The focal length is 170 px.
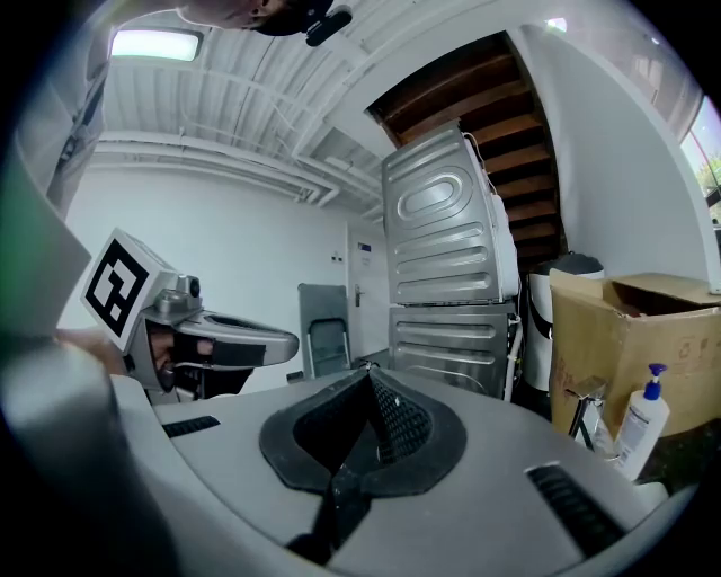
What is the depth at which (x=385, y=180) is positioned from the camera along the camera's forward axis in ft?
2.676

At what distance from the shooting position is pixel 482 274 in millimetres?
513

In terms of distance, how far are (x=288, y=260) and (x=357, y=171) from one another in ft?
4.115

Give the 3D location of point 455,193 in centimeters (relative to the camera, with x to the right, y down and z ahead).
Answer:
(34.4, -36.6, 57.0)

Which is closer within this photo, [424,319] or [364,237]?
[424,319]

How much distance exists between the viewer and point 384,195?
82.0cm

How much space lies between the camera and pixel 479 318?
0.516 m

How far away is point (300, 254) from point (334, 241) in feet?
1.803

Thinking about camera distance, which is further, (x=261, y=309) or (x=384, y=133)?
(x=261, y=309)

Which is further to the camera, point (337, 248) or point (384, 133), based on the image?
point (337, 248)

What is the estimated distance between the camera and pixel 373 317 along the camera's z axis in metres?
2.696

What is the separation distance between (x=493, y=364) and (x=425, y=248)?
503mm

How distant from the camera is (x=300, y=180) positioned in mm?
1672

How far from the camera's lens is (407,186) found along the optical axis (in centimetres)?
72.3

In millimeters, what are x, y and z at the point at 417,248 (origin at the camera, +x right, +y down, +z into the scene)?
(212, -163, 692)

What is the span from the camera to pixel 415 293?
27.38 inches

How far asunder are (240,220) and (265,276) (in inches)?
26.19

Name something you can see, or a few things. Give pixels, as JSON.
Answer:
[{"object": "bottle", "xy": [640, 426]}, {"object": "cardboard box", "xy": [631, 328]}]
